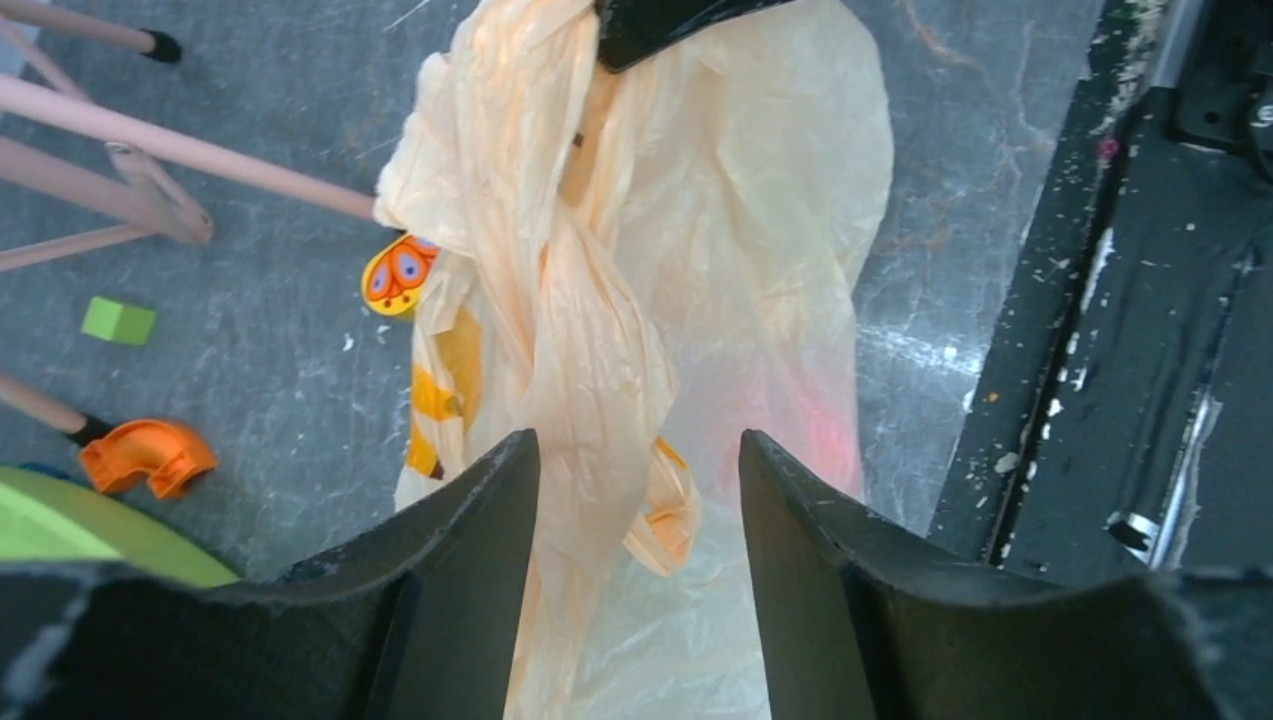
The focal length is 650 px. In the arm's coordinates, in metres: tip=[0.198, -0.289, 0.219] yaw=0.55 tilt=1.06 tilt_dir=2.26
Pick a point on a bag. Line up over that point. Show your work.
Bag: pixel (568, 321)
Spot straight below the gripper: (641, 443)
Gap right in the image ≈ -0.015 m
Gap up in the image ≈ 0.027 m
Image right, in the arm's axes = (cos(yaw), sin(yaw)) = (cos(0.55), sin(0.55)) = (0.853, 0.523)
Image up, in the arm's axes = (-sin(yaw), cos(yaw)) = (-0.523, 0.853)
Move = gap right · image right + gap up · image up = -0.015 · (0.853, 0.523) + 0.027 · (-0.523, 0.853) = (-0.027, 0.015) m
Target = tip + move = (0.198, -0.289) + (-0.027, 0.015) = (0.171, -0.274) m
Distance to move = √((-0.027)² + 0.015²) = 0.031 m
Lined up before the move (within 0.02 m)? 0.031 ≥ 0.02, so no
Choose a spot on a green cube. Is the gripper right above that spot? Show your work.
Green cube: pixel (117, 321)
Spot straight below the gripper: (641, 443)
Gap right in the image ≈ -0.387 m
Gap up in the image ≈ 0.087 m
Image right, in the arm's axes = (cos(yaw), sin(yaw)) = (cos(0.55), sin(0.55)) = (0.853, 0.523)
Image up, in the arm's axes = (-sin(yaw), cos(yaw)) = (-0.523, 0.853)
Move = gap right · image right + gap up · image up = -0.387 · (0.853, 0.523) + 0.087 · (-0.523, 0.853) = (-0.376, -0.128) m
Target = tip + move = (0.198, -0.289) + (-0.376, -0.128) = (-0.178, -0.417) m
Distance to move = √((-0.376)² + (-0.128)²) = 0.397 m
Lined up (within 0.02 m)? 0.397 ≥ 0.02, so no
